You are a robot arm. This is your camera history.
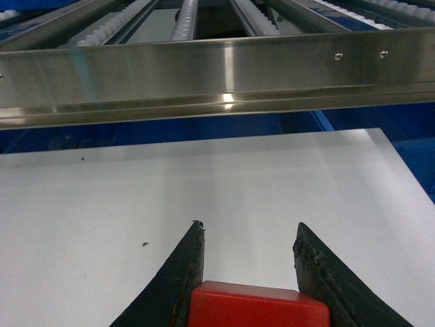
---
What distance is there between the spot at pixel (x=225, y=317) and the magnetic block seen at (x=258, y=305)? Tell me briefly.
About 0.9 centimetres apart.

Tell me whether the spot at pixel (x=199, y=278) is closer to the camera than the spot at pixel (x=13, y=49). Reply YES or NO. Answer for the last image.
YES

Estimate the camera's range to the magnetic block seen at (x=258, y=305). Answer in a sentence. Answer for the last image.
The camera is 6.6 centimetres from the magnetic block seen at (x=258, y=305).

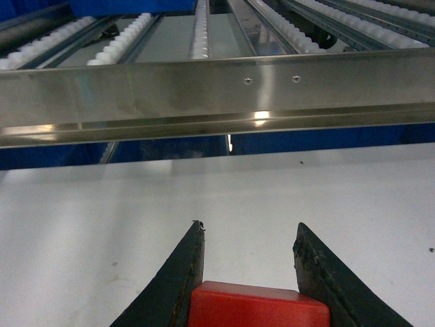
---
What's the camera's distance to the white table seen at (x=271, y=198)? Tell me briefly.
Estimated at 39.3 centimetres.

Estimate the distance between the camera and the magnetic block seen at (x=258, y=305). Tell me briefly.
About 6.7 centimetres from the camera.

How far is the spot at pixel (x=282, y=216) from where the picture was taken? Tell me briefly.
Somewhere near 37.2 centimetres.

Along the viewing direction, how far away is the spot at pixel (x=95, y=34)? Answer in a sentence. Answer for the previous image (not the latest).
I'd estimate 43.0 centimetres.

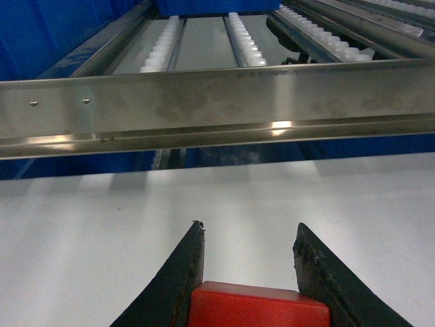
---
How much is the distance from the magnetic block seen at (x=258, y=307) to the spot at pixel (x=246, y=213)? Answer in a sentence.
I get 31.4 centimetres.

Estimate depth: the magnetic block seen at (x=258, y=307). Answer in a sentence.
The camera is 6.7 centimetres from the magnetic block seen at (x=258, y=307).

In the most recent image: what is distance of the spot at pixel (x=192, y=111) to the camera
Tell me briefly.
About 30.9 centimetres.

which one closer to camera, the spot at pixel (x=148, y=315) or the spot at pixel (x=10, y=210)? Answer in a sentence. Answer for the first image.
Pretty sure it's the spot at pixel (x=148, y=315).

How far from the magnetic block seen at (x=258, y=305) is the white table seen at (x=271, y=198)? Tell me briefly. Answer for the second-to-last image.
Looks like 33.3 centimetres.

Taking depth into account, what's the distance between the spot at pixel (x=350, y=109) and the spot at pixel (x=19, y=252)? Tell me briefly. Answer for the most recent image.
Somewhere around 45.0 centimetres.

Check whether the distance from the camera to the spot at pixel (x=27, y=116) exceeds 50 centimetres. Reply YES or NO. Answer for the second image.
NO

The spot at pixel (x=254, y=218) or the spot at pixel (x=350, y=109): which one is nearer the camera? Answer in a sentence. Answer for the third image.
That would be the spot at pixel (x=350, y=109).

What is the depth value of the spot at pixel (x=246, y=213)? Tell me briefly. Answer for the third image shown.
Depth: 37.9 centimetres.

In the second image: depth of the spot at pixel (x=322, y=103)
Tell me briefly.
Around 33.9 centimetres.

